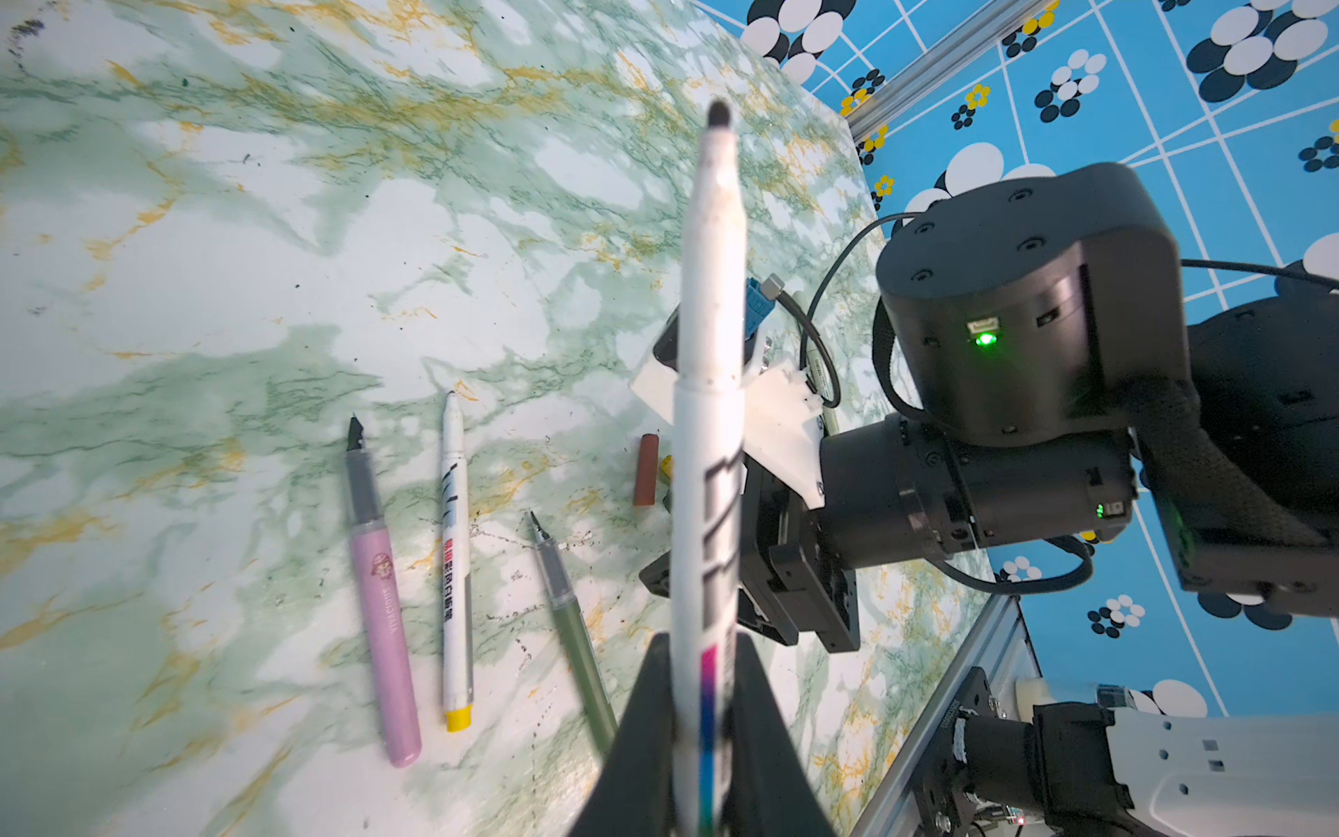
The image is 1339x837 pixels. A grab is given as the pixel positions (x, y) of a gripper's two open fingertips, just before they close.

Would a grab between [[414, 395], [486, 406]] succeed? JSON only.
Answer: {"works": false, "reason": "slips"}

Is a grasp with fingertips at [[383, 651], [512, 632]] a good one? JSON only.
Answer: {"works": false, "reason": "blocked"}

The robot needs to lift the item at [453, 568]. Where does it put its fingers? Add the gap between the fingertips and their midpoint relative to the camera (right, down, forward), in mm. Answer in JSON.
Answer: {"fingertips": [[422, 594], [483, 587]], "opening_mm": 24, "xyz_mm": [-104, 81, 199]}

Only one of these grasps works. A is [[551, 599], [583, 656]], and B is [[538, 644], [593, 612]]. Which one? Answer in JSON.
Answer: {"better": "B", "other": "too_narrow"}

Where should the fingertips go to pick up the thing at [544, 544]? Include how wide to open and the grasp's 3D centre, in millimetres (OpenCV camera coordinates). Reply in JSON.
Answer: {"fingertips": [[536, 642], [593, 602]], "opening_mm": 33, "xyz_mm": [-65, 107, 228]}

